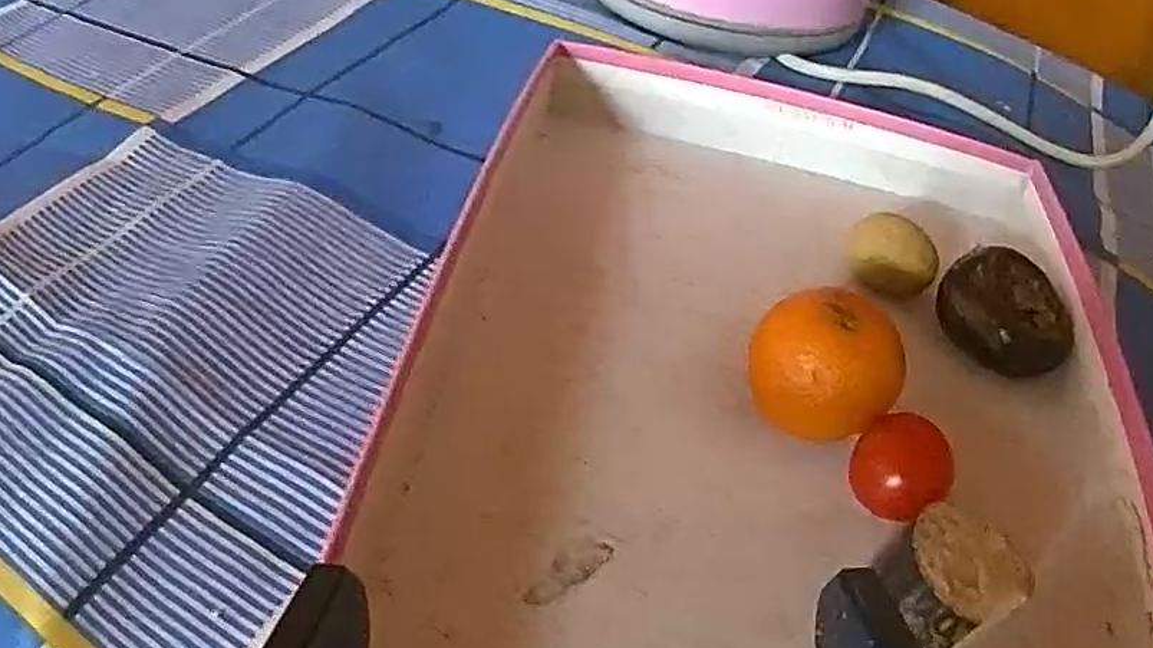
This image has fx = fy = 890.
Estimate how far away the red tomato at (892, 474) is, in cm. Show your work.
Real size: about 2.6 cm
Opposite edges: (862, 505), (939, 428)
Size in pixels = sqrt((939 - 862)^2 + (505 - 428)^2) = 109 px
Depth = focal length * real size / size in pixels = 890 * 2.6 / 109 = 21.2 cm
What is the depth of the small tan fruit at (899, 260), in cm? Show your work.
Real size: about 3.1 cm
Opposite edges: (848, 233), (934, 280)
Size in pixels = sqrt((934 - 848)^2 + (280 - 233)^2) = 98 px
Depth = focal length * real size / size in pixels = 890 * 3.1 / 98 = 28.2 cm
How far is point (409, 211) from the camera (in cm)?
27.6
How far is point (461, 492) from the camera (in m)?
0.200
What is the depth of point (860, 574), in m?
0.109
